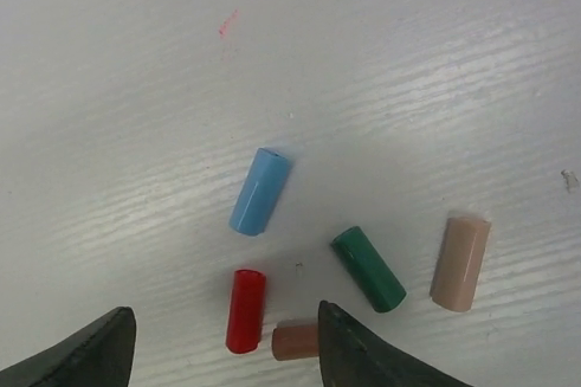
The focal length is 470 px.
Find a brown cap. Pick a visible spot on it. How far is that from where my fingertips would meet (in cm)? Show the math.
Where the fingertips would meet: pixel (224, 315), depth ~ 14.9 cm
Brown cap: pixel (466, 234), depth ~ 15.1 cm
Ahead = object depth - fingertip depth = 15.1 - 14.9 = 0.2 cm
Right of the fingertips ~ 7.9 cm
Down from the fingertips ~ -2.6 cm
Distance = sqrt(ahead**2 + right**2 + down**2) = sqrt(0.2**2 + 7.9**2 + (-2.6)**2) = 8.3 cm
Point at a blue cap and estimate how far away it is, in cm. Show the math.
Position in the image: (269, 172)
Edge pixels: (243, 234), (276, 154)
Size in pixels = sqrt((276 - 243)**2 + (234 - 154)**2) = 87 px
Real size ~ 3.1 cm
Depth = focal length * real size / size in pixels = 470 * 3.1 / 87 = 16.7 cm
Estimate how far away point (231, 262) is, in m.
0.181
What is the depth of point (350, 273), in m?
0.167
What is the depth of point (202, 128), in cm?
17.3
